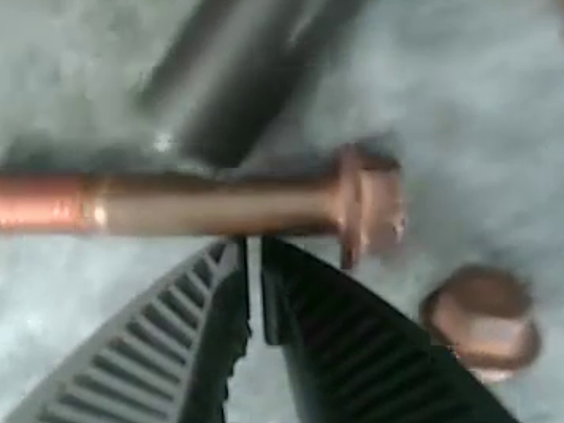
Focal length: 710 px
the depth at the bolt at (173, 203)?
A. 11.7 centimeters
B. 18.4 centimeters
C. 7.5 centimeters
D. 28.7 centimeters
A. 11.7 centimeters
The spot at pixel (444, 67) is how far from the bolt at (173, 203)?
A. 6.8 centimeters
B. 9.7 centimeters
C. 4.8 centimeters
C. 4.8 centimeters
how far the spot at pixel (206, 59) from the spot at pixel (198, 135)
Give it in cm.
1.2 centimeters
What is the distance between the camera and the spot at pixel (214, 322)?
A. 6.7 centimeters
B. 10.6 centimeters
C. 4.2 centimeters
B. 10.6 centimeters
